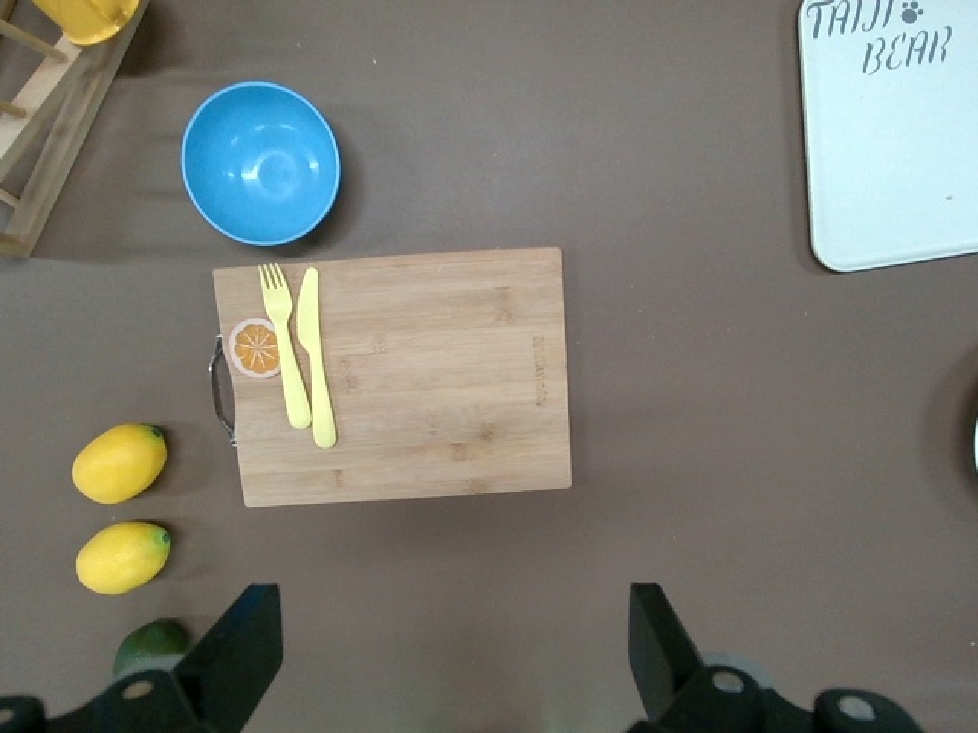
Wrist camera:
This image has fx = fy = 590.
The straight-line distance between the gripper tips and the wooden cutting board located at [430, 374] is 16.3 in.
Horizontally, the yellow plastic fork is offset from the gripper to the left.
The gripper's remaining advance to be level with the yellow plastic fork is 15.7 in.
